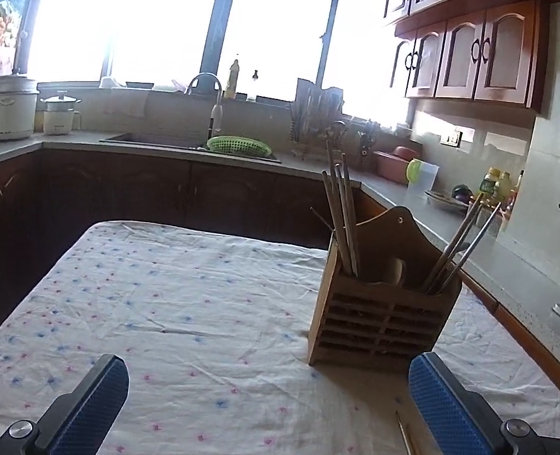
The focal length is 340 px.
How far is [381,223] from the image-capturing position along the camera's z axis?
40.9 centimetres

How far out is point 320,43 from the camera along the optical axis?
1.92 m

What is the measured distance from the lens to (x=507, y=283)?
0.66m

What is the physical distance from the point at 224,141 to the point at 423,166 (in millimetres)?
944

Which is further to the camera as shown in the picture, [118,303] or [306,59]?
[306,59]

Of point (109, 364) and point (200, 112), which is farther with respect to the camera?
point (200, 112)

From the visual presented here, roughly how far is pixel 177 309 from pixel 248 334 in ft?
0.34

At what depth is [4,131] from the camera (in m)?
1.15

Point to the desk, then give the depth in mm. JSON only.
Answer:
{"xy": [208, 300], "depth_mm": 481}

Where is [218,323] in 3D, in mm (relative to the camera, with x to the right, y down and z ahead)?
(-81, 125, 434)

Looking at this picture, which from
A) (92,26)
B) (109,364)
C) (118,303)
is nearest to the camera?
(109,364)

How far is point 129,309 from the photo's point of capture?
41.5cm

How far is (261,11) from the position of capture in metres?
1.80

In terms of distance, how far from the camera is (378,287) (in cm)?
35.7

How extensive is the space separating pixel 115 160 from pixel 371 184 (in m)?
1.15

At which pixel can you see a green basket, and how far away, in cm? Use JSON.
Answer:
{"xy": [239, 146], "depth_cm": 153.5}

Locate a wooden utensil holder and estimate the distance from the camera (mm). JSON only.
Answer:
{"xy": [380, 317], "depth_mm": 371}

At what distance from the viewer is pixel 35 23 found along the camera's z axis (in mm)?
1511

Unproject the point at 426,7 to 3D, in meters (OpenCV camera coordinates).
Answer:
(0.710, -1.080, 1.299)

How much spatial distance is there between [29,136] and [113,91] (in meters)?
0.59
